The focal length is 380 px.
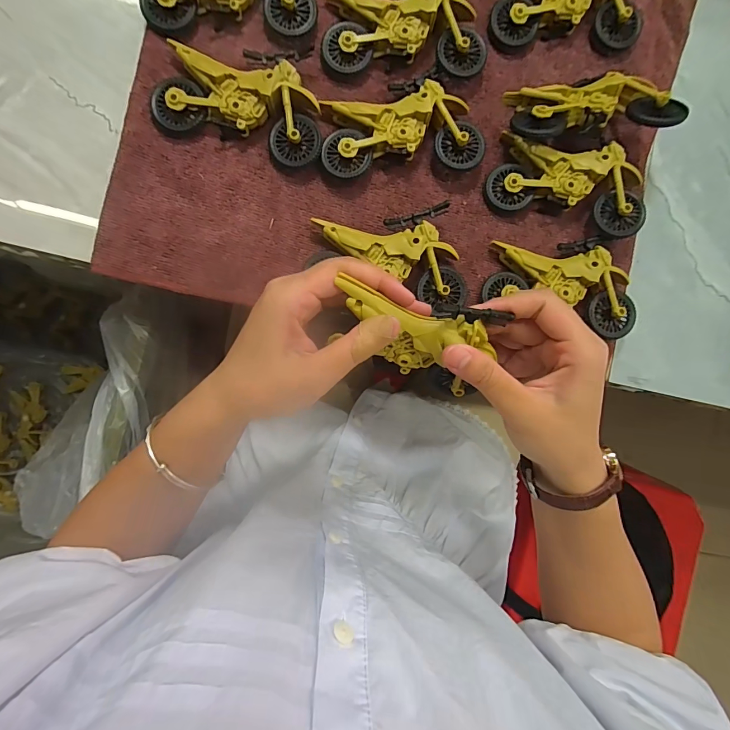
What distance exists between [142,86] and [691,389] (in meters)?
0.484

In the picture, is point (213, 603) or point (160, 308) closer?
point (213, 603)

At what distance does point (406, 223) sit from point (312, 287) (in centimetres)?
11.8

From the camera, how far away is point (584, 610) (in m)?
0.274

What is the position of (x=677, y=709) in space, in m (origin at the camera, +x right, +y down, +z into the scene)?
(0.181, 0.199, 0.222)

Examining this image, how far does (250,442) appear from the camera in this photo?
1.287 feet

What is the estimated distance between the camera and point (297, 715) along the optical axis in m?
0.158

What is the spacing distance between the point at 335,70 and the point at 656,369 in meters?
0.343

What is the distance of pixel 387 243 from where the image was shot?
0.271 meters

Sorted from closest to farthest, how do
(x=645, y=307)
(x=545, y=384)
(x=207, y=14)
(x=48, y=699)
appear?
(x=48, y=699) < (x=545, y=384) < (x=207, y=14) < (x=645, y=307)

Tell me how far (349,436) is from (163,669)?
24.6cm

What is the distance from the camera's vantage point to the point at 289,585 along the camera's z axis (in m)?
0.210

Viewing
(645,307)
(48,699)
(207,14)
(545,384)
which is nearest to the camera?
(48,699)

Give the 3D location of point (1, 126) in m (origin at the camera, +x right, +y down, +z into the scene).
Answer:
(-0.253, -0.166, 0.267)

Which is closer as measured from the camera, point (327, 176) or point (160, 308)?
point (327, 176)

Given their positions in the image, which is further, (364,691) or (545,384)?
(545,384)

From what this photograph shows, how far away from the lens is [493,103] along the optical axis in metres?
0.295

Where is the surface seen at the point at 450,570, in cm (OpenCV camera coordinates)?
(6.4, 15.4, 28.6)

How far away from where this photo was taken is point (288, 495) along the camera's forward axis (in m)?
0.295

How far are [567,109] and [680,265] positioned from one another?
16.2 cm

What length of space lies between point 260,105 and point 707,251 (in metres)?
0.371

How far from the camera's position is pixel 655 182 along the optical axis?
31.7 cm

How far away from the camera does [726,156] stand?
1.051 ft
